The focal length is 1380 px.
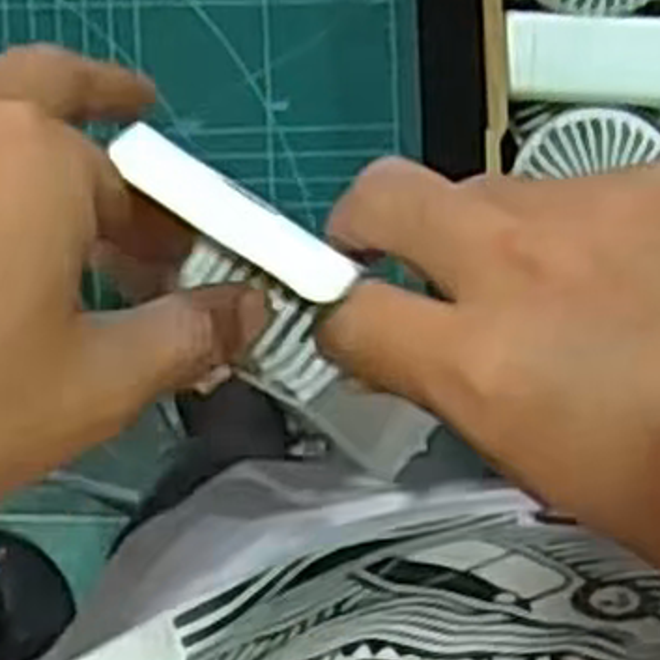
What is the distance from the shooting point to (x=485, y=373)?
276mm

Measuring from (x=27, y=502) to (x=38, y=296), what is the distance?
1.197 meters

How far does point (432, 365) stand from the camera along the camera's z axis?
0.932 ft

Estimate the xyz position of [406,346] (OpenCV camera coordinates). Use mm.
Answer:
(16, 4, 291)

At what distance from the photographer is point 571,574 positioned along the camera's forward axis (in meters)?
0.345

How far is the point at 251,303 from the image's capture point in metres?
0.350

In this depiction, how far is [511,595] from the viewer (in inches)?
13.30

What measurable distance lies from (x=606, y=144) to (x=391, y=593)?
0.220 meters

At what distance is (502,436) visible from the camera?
279 millimetres

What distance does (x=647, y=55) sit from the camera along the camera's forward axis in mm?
490

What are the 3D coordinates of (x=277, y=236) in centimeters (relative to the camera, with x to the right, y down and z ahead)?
(-1.2, -2.2, 32.2)

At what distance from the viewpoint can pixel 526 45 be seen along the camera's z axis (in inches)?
19.22

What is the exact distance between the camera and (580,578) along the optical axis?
1.126 ft

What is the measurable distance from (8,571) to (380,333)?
1.231m

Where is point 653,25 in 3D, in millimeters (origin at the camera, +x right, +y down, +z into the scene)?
(117, -110, 489)
